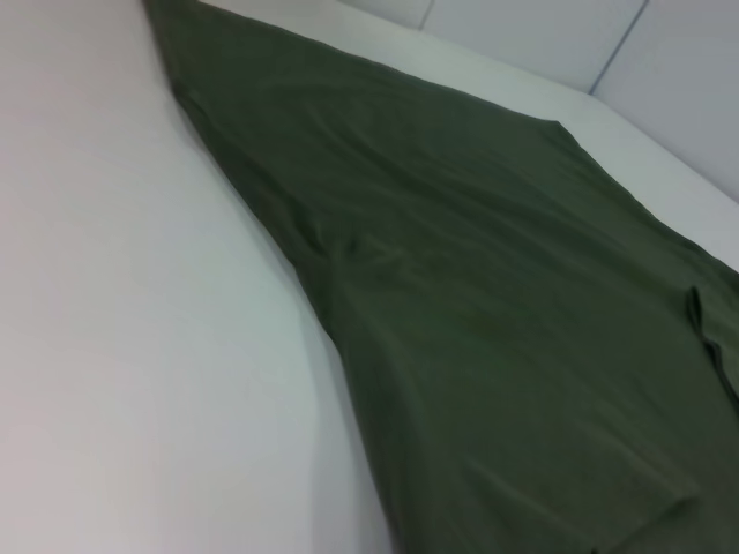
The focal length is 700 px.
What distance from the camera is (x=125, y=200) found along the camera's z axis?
13.06 inches

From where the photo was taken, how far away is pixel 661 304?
522 mm

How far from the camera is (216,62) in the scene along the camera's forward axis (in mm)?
539

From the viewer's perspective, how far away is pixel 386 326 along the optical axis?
33.6cm

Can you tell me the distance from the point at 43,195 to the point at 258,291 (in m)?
0.10

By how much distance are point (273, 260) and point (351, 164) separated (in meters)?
0.17

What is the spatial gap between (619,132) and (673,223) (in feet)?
1.18

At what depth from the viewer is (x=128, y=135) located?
0.39 metres

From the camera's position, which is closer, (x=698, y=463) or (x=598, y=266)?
(x=698, y=463)

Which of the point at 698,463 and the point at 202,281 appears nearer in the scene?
the point at 202,281

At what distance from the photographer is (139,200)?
0.34m

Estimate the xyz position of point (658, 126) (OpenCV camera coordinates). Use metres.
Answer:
(0.475, -0.249, 1.136)

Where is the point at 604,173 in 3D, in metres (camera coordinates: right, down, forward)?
(0.262, -0.117, 0.765)

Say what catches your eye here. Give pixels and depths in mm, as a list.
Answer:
- shirt (485, 324): 381 mm

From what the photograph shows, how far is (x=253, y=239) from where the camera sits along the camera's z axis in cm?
35.2

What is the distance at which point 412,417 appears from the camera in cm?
28.3

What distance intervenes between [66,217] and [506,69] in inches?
35.41

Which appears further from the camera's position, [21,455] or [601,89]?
[601,89]
